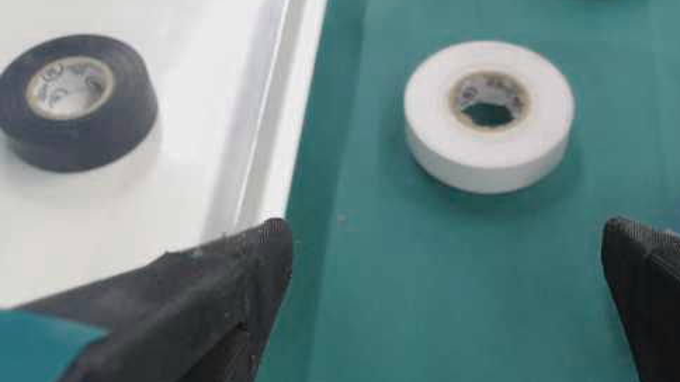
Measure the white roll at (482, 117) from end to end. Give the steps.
True span ≈ 7.3 cm
Opposite edges: (406, 117), (572, 117)
Apparent span = 572 − 406 = 166 px
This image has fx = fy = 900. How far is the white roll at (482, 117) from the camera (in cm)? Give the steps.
Depth = focal length × true span / apparent span = 900 × 7.3 / 166 = 39.6 cm
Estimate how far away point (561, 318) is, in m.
0.360
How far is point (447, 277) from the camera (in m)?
0.370
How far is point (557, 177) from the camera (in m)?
0.401
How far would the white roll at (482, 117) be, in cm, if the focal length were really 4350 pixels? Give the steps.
Depth = focal length × true span / apparent span = 4350 × 7.3 / 166 = 191.3 cm
